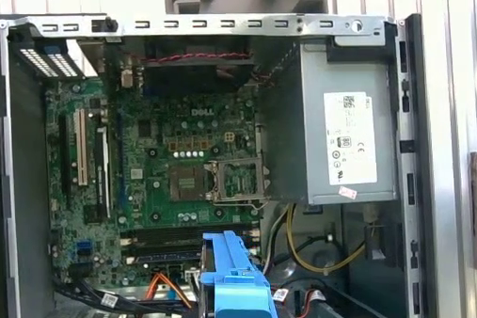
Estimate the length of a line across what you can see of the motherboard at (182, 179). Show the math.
True size ~ 24.7 cm
Endpoints: (49, 184), (264, 177)
Size in pixels = sqrt((264 - 49)**2 + (184 - 177)**2) = 215 px
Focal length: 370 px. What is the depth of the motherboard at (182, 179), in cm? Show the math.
Distance = focal length * true size / size in pixels = 370 * 24.7 / 215 = 42.5 cm
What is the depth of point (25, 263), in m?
0.344
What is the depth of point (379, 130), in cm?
31.8
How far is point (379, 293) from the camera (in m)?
0.365
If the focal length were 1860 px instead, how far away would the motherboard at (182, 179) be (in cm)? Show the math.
Distance = focal length * true size / size in pixels = 1860 * 24.7 / 215 = 213.7 cm
